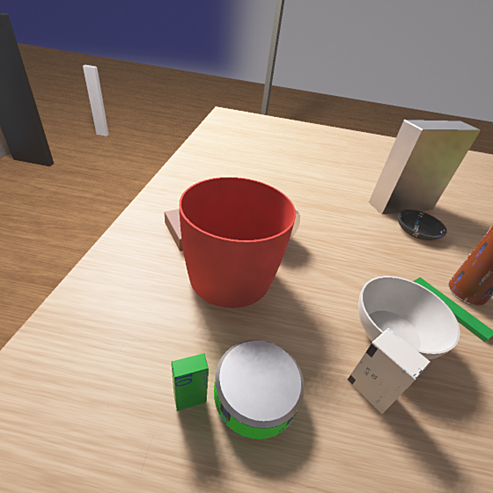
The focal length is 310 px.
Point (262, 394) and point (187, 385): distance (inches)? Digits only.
2.7
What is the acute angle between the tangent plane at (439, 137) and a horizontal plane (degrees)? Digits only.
90
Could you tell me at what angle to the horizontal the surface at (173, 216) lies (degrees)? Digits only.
1
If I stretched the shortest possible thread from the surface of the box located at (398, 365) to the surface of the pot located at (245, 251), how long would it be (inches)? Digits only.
5.1
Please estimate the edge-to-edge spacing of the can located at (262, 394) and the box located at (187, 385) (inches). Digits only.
0.3
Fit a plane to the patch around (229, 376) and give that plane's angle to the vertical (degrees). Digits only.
90
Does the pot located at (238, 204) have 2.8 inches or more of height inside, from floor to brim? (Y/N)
Y
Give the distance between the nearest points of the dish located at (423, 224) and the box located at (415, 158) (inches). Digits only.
0.5
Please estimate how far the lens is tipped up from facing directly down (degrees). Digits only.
50
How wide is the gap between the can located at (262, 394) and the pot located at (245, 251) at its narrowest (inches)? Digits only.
2.4
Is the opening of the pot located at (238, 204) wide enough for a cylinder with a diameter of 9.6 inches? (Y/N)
N
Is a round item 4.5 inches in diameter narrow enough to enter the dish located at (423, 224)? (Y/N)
N
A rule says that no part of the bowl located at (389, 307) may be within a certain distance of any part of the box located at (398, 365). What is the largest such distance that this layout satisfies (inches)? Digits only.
0.4
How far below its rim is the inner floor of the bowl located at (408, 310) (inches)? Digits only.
1.7
